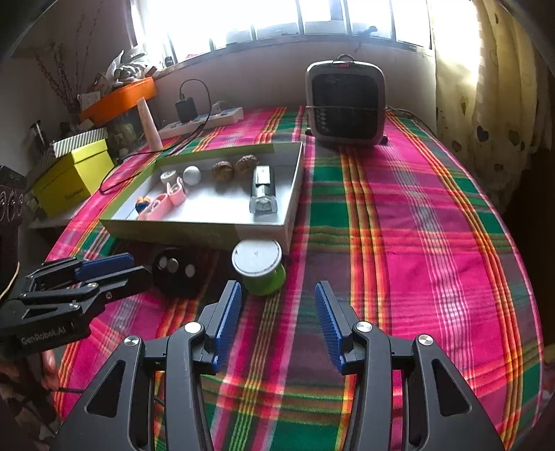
Point (255, 286) — depth? Roughly is fine.
15 centimetres
hey which is further back, point (187, 227) or point (321, 165)
Point (321, 165)
Which is nearer to us in this shot, point (310, 360) or point (142, 94)?
Point (310, 360)
How far from the camera would you say point (402, 285) is? Roughly is fine.
14 centimetres
Give the 3D distance separating point (321, 165) and point (310, 360). Roughly is fine.
23 centimetres
How far from the camera would you say point (108, 268) is? Roughly is fine.
14 centimetres
